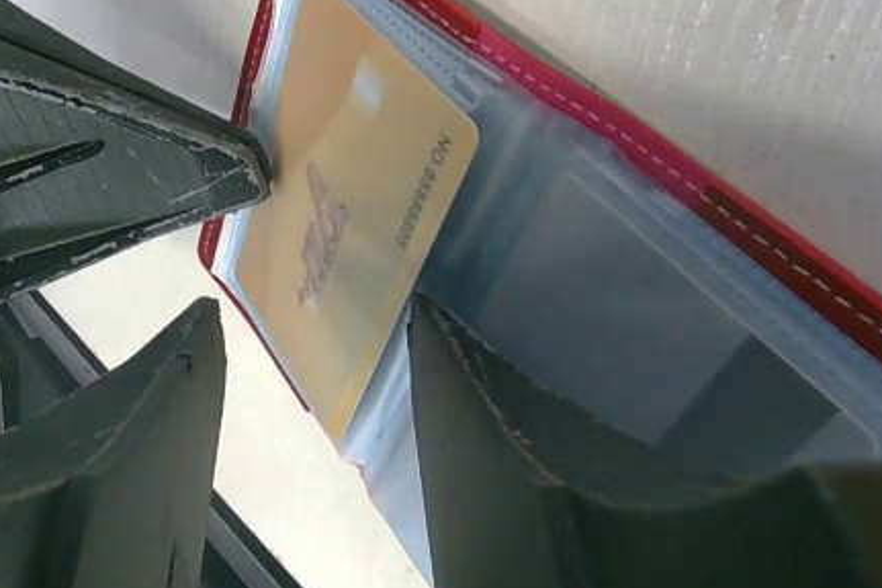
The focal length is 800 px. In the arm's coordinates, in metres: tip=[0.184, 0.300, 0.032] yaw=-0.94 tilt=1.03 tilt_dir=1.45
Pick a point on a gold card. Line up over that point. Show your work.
Gold card: at (371, 146)
Spot straight below the gripper: (391, 291)
Error right in the image ≈ -0.008 m
Error up in the image ≈ 0.028 m
Image right, in the arm's axes = (cos(yaw), sin(yaw)) = (cos(-0.94), sin(-0.94)) = (0.590, -0.808)
Image up, in the arm's axes = (-sin(yaw), cos(yaw)) = (0.808, 0.590)
Move = error right · image right + error up · image up = -0.008 · (0.590, -0.808) + 0.028 · (0.808, 0.590) = (0.018, 0.023) m
New position = tip + move = (0.184, 0.300) + (0.018, 0.023) = (0.202, 0.323) m
Length of the move = √(0.018² + 0.023²) = 0.029 m
Lined up already (within 0.02 m)? 0.029 ≥ 0.02, so no
